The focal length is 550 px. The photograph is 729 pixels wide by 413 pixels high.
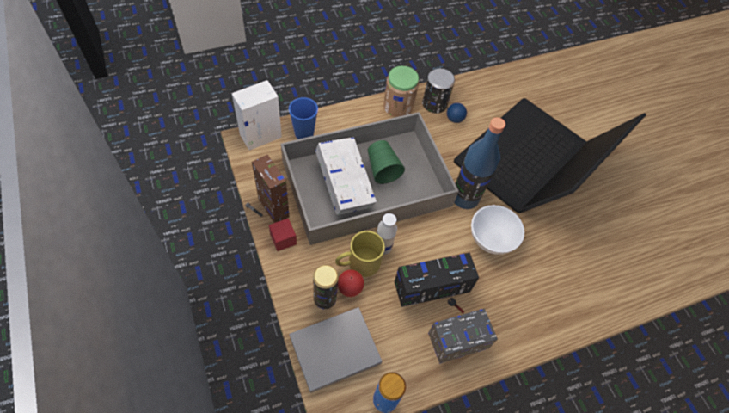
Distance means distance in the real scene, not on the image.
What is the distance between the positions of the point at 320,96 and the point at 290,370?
1366mm

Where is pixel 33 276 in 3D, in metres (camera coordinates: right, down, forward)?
(-0.394, 0.083, 0.650)

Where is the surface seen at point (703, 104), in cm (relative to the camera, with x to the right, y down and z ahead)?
(102.7, -30.8, 165.8)

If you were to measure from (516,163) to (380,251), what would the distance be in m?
0.47

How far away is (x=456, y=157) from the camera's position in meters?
1.48

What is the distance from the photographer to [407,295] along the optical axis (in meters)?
1.20

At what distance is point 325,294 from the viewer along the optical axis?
3.815 ft

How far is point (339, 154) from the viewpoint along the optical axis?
1.37m

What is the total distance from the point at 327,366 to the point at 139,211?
2.575 ft

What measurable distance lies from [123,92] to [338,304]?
1986mm

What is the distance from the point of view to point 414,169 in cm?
145.7

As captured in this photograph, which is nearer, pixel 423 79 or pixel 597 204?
pixel 597 204

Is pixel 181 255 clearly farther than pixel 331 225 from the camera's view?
Yes

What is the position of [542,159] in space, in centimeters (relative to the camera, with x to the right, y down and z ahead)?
(48.6, -12.8, 149.1)

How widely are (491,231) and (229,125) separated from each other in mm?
1652

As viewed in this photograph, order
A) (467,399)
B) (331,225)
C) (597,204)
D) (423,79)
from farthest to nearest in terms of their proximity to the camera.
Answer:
1. (423,79)
2. (467,399)
3. (597,204)
4. (331,225)

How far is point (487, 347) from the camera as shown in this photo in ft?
3.95

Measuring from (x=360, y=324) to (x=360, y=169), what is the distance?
387 millimetres

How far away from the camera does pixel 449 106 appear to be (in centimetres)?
158.1

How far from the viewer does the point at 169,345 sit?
56.77 inches

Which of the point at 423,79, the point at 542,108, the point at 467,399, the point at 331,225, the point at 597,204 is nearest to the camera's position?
the point at 331,225

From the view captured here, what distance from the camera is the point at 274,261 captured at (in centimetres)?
129.5
